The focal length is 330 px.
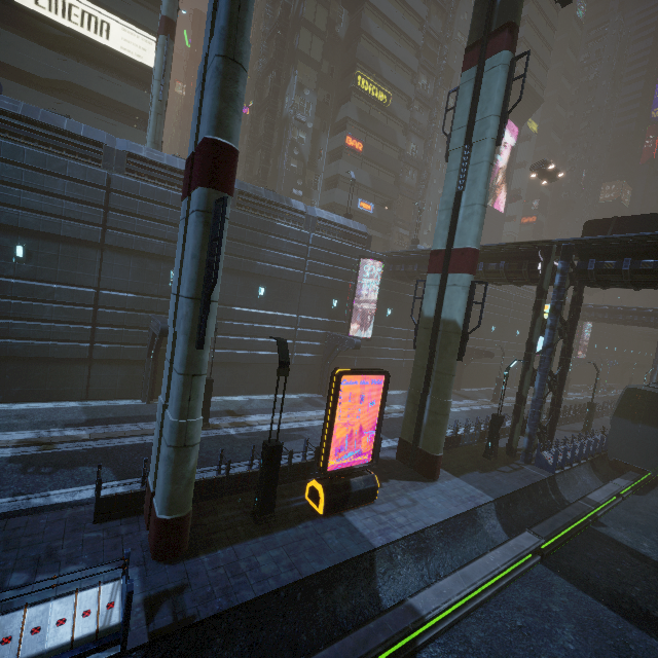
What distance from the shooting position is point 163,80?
19359 mm

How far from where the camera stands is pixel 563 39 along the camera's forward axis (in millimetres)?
72250

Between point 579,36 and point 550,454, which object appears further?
point 579,36

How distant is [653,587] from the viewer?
1151cm

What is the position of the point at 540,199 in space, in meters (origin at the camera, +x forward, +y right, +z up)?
(75.00, 48.16, 29.41)

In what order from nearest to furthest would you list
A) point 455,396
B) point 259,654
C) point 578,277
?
1. point 259,654
2. point 578,277
3. point 455,396

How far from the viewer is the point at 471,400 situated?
105 ft

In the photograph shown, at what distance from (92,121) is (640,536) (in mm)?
41568

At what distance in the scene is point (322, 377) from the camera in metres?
25.6

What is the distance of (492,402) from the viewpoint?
3250 cm

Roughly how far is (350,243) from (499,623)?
23148mm

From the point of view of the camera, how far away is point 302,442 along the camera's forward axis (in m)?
16.4

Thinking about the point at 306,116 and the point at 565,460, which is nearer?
the point at 565,460

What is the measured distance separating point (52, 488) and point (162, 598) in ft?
19.3

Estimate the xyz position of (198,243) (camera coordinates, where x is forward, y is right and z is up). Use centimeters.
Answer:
(758, -300, 198)

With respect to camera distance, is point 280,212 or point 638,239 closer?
point 638,239

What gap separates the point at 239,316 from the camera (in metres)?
21.4

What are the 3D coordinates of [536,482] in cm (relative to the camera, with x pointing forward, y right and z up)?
(1602, 1008, -748)

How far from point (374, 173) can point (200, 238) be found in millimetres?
35858

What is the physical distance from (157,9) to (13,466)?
35.2m

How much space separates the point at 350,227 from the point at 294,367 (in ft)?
38.7

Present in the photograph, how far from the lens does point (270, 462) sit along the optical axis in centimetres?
991

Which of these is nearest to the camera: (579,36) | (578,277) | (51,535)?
(51,535)
